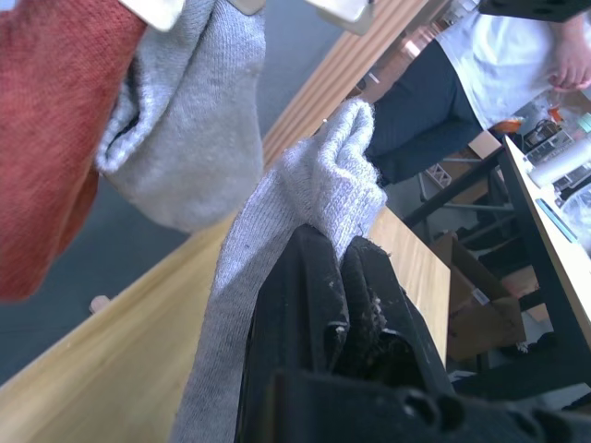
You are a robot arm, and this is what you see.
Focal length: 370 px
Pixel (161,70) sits 12.4 centimetres from the camera.
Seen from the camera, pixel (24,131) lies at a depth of 9.8 centimetres.
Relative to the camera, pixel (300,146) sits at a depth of 11.5 centimetres.
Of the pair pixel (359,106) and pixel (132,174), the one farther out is pixel (132,174).
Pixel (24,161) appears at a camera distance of 10.0 centimetres.
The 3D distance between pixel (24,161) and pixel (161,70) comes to 5.1 centimetres.
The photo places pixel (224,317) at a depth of 9.9 centimetres.
